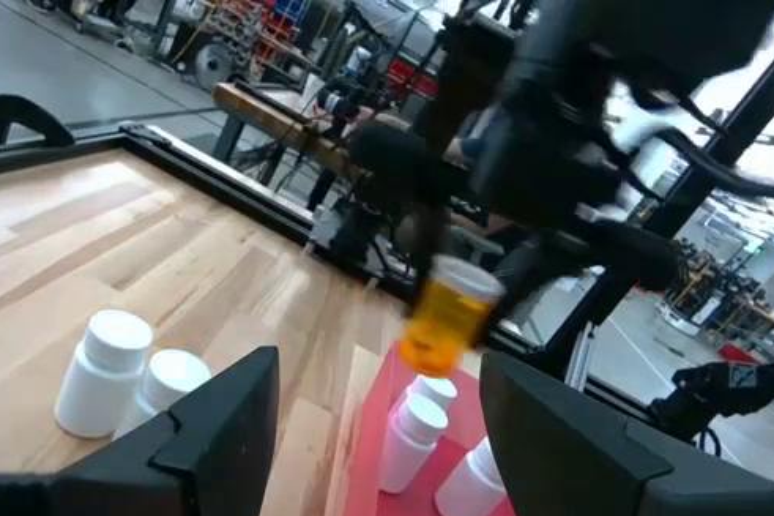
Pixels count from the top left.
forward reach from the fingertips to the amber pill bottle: 17.7 cm
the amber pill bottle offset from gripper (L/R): right 5.0 cm
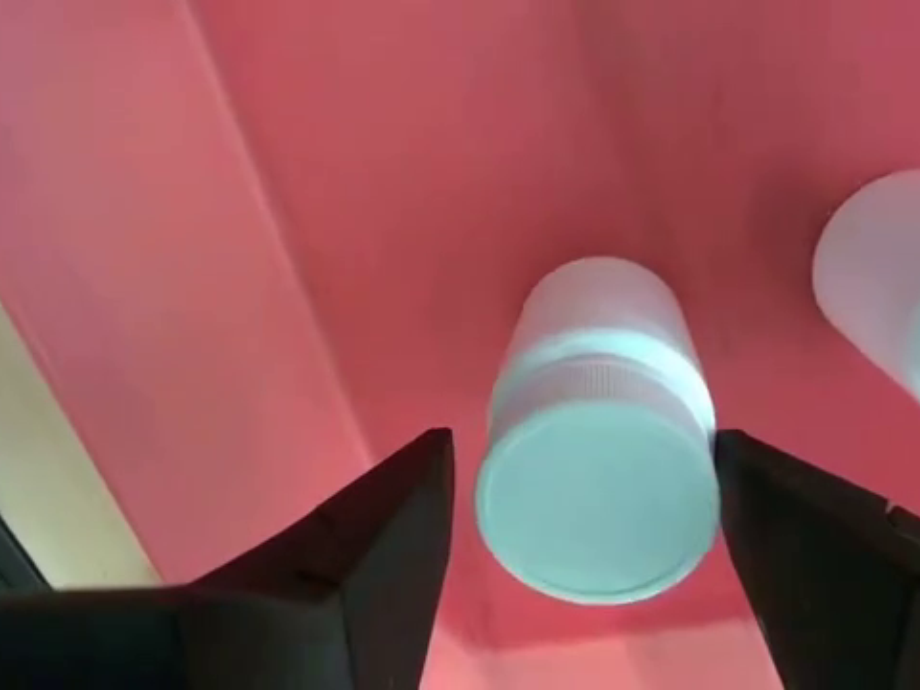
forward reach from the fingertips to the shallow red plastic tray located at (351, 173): 5.6 cm
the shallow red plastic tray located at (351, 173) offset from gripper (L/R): left 5.4 cm
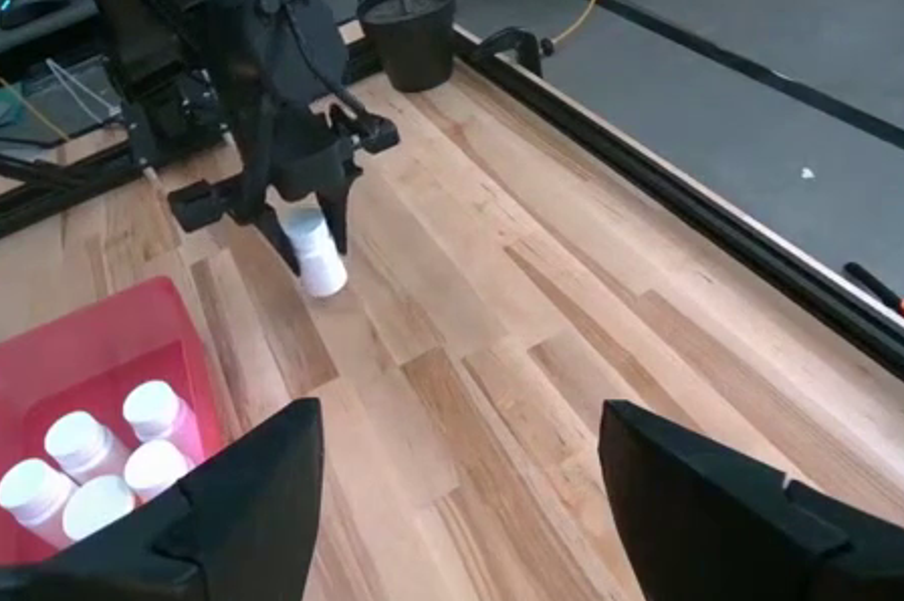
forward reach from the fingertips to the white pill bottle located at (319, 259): 42.3 cm
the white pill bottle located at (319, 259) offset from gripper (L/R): left 8.4 cm
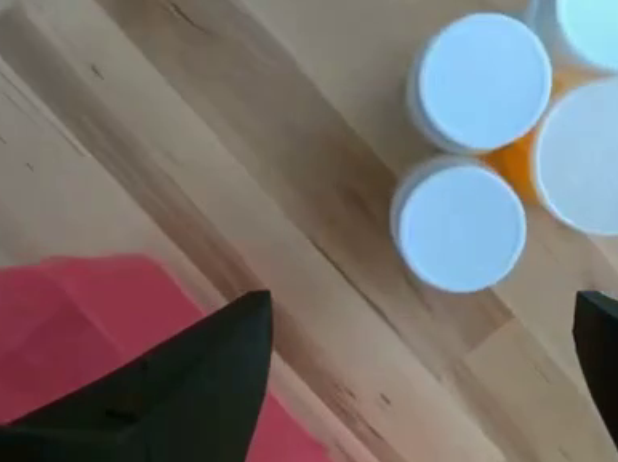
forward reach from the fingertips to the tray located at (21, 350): 9.2 cm
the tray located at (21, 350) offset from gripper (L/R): left 16.7 cm
